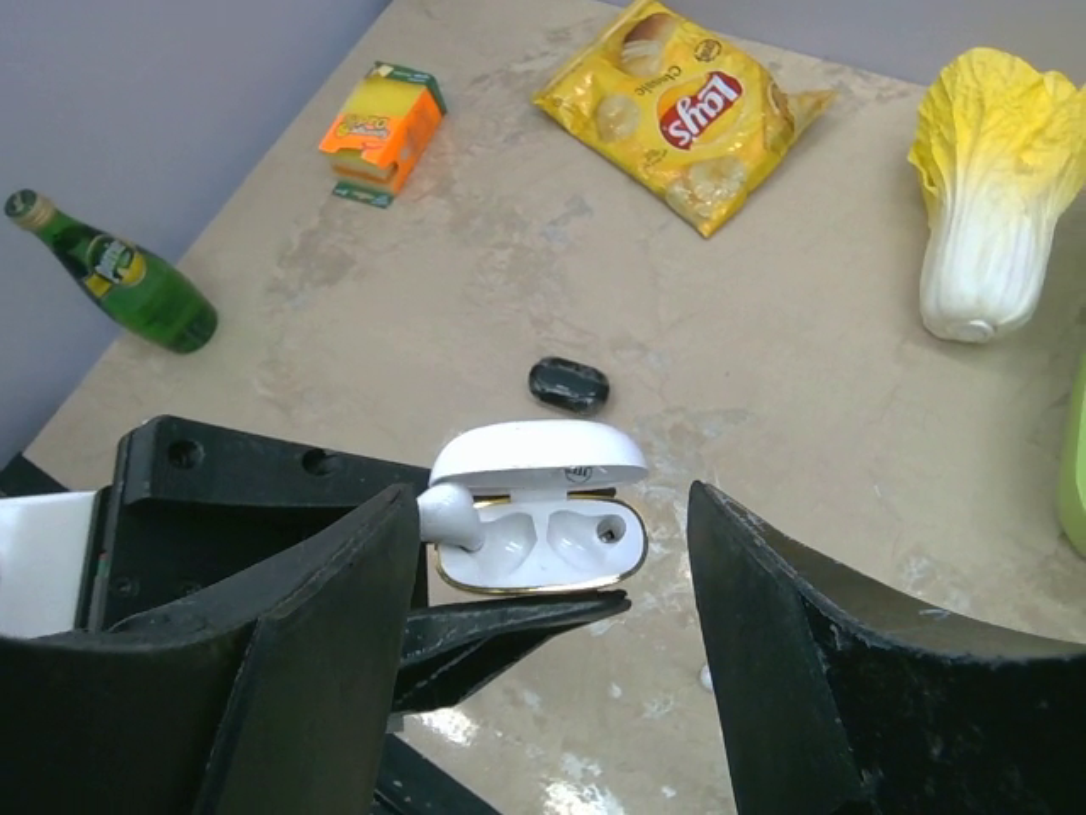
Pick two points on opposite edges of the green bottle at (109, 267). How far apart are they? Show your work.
Real size ≈ 5.3 cm
Edge pixels: (91, 297), (125, 242)
Size in pixels = sqrt((125 - 91)^2 + (297 - 242)^2) = 65 px
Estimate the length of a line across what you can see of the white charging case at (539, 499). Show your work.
Real size ≈ 4.2 cm
Edge pixels: (535, 422), (545, 591)
Size in pixels = sqrt((545 - 535)^2 + (591 - 422)^2) = 169 px
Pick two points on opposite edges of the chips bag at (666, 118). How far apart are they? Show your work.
Real size ≈ 15.9 cm
Edge pixels: (626, 172), (725, 42)
Size in pixels = sqrt((725 - 626)^2 + (172 - 42)^2) = 163 px
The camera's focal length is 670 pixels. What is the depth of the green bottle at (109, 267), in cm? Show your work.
Depth = focal length * real size / size in pixels = 670 * 5.3 / 65 = 54.6 cm
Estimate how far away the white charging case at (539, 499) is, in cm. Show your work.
Depth = focal length * real size / size in pixels = 670 * 4.2 / 169 = 16.7 cm
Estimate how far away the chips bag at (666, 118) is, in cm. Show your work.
Depth = focal length * real size / size in pixels = 670 * 15.9 / 163 = 65.4 cm
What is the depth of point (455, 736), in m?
0.47
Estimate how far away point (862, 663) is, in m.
0.06
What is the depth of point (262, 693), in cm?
7.1
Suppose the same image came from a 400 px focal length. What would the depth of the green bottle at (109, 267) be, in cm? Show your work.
Depth = focal length * real size / size in pixels = 400 * 5.3 / 65 = 32.6 cm
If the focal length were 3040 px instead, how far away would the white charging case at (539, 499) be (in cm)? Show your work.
Depth = focal length * real size / size in pixels = 3040 * 4.2 / 169 = 75.6 cm
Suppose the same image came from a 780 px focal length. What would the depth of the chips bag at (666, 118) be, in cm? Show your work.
Depth = focal length * real size / size in pixels = 780 * 15.9 / 163 = 76.1 cm
